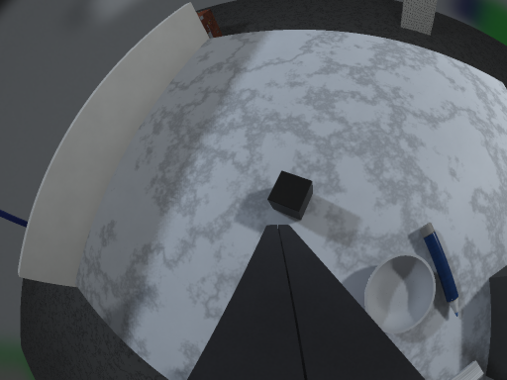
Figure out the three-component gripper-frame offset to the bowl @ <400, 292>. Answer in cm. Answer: Right 14.2 centimeters, down 10.1 centimeters, forward 2.6 centimeters
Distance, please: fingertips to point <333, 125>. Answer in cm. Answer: ~21.5 centimeters
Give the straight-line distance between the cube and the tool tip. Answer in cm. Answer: ~10.3 centimeters
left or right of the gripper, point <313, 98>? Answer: Right
